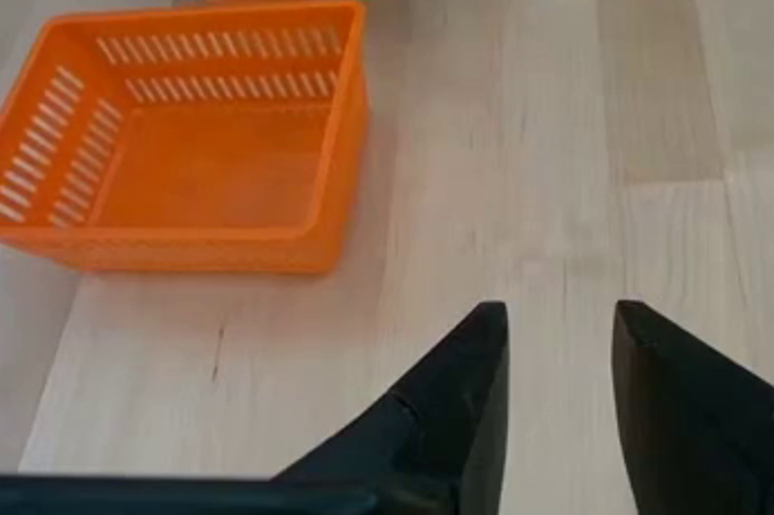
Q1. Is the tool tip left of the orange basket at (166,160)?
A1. No.

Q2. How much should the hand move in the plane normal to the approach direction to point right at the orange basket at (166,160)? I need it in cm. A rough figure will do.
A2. 17 left, 4 down

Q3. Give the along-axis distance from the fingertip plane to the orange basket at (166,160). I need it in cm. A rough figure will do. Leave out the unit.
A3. 24

